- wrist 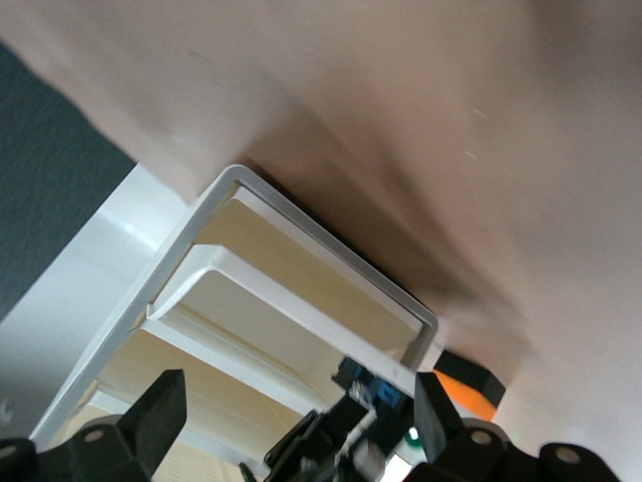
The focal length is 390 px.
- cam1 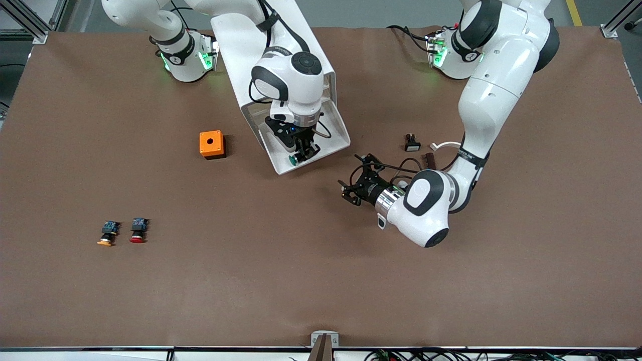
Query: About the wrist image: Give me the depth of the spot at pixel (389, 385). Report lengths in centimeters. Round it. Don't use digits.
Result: Thirty-two centimetres
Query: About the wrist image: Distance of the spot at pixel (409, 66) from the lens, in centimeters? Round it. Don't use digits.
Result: Fifteen centimetres
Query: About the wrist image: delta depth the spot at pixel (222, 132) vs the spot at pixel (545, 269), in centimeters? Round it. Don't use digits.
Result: Eleven centimetres
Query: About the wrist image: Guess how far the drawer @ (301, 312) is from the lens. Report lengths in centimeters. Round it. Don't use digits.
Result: Twenty-eight centimetres
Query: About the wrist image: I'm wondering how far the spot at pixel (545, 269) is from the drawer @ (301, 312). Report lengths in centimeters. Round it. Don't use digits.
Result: Sixteen centimetres
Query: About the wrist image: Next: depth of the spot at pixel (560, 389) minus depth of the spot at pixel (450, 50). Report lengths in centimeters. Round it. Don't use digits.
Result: Twenty-six centimetres
